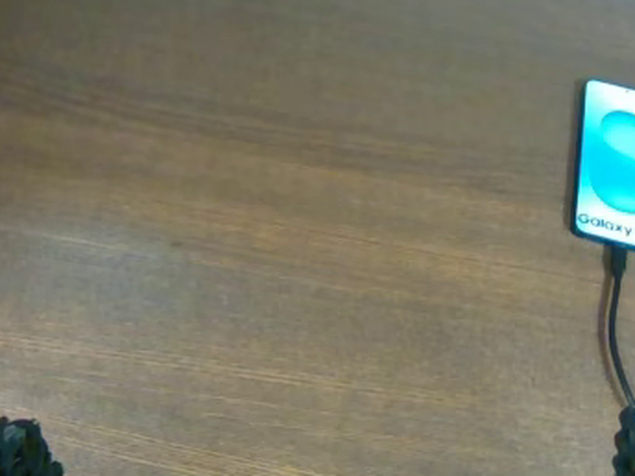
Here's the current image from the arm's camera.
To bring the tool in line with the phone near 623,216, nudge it right.
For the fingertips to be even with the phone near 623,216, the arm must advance 34.8 centimeters.
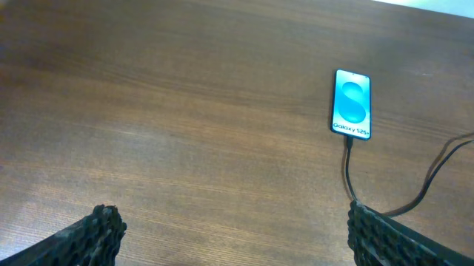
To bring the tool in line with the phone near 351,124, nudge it right.
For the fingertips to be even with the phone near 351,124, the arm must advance 34.8 centimeters.
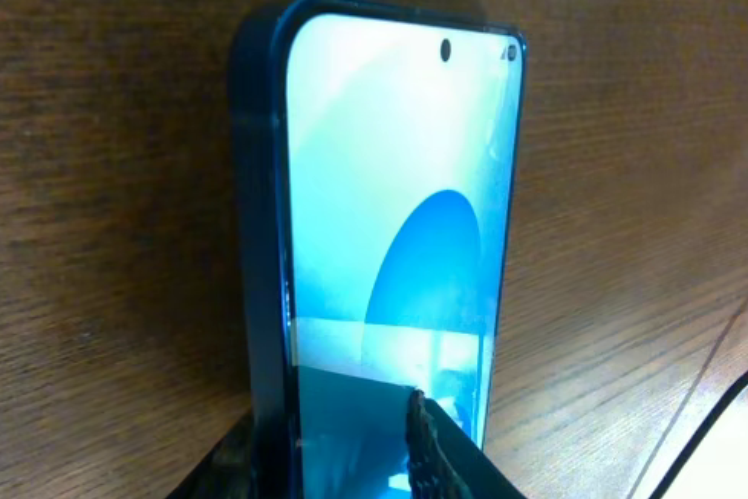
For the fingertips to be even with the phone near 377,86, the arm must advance 0.6 centimeters.
